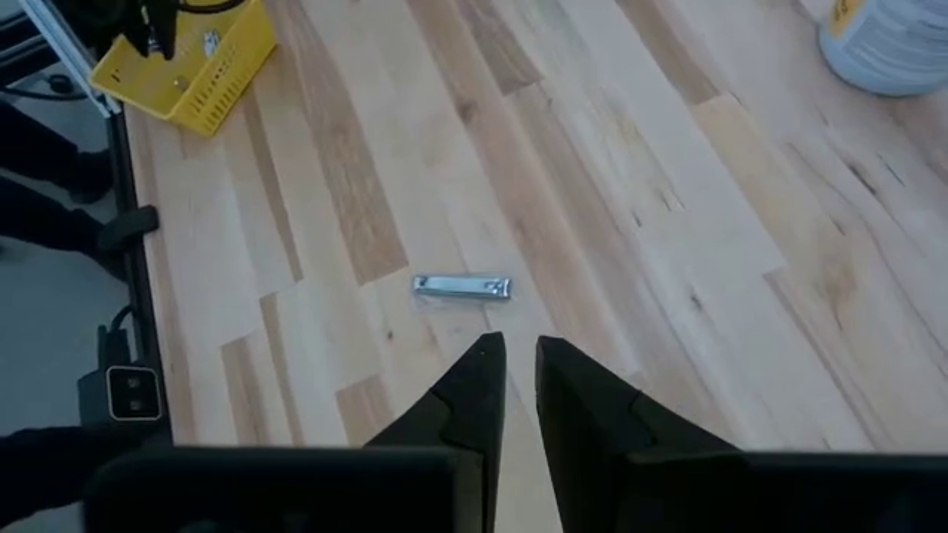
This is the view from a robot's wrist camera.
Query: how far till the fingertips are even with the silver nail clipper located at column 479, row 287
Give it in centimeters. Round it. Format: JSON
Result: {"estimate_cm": 25}
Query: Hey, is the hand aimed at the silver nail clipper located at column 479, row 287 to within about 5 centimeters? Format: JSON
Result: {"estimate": false}
